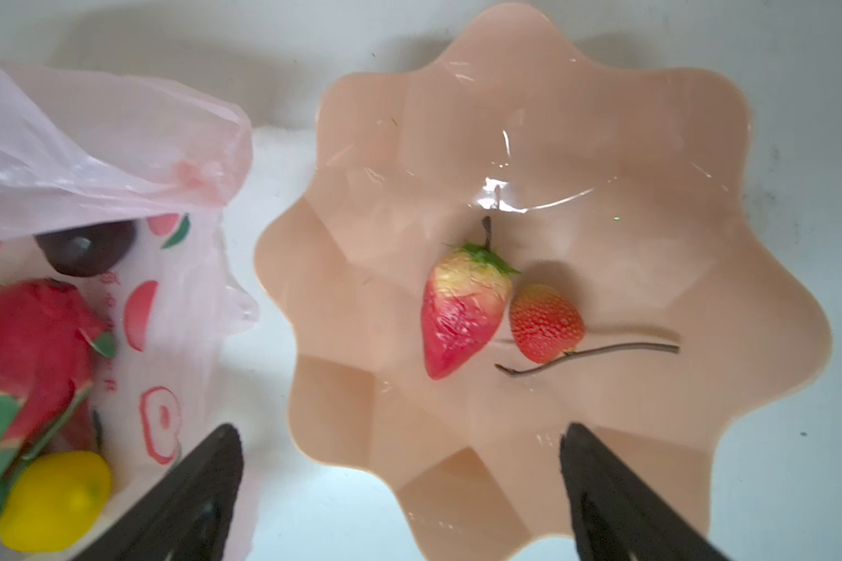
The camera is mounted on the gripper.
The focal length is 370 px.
Poking the small strawberry at column 548, row 326 so it moves toward the image's vertical centre line: left or right side? Return JSON.
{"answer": "right"}

Suppose the robot wants the stem at column 632, row 345 to leave its view as fast as possible. Should it rotate the camera left or right? Return JSON.
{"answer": "left"}

If the column index for the stem at column 632, row 345 were accidentally copied from the large strawberry at column 466, row 289, would it be too small or too large, with columns numbered left to right? Return JSON.
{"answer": "too small"}

Suppose you stand behind the camera facing the same way. Which shoulder, left or right, is the small strawberry at column 548, row 326 closer to? Return JSON.
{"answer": "right"}

Would a gripper entering from the right border of the photo reach the plate at column 599, row 158 sooner than one entering from the left border? Return JSON.
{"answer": "yes"}

